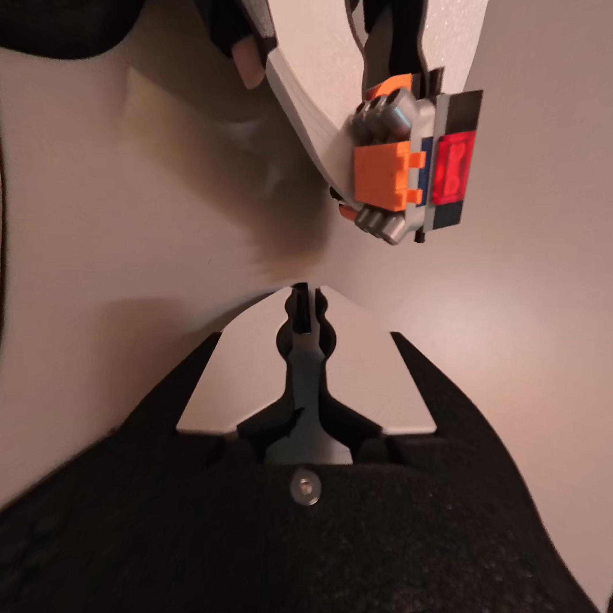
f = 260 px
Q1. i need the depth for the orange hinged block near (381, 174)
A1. 2.8 inches

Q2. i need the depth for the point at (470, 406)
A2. 2.7 inches

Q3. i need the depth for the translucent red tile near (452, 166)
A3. 2.7 inches

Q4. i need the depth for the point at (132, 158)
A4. 6.5 inches

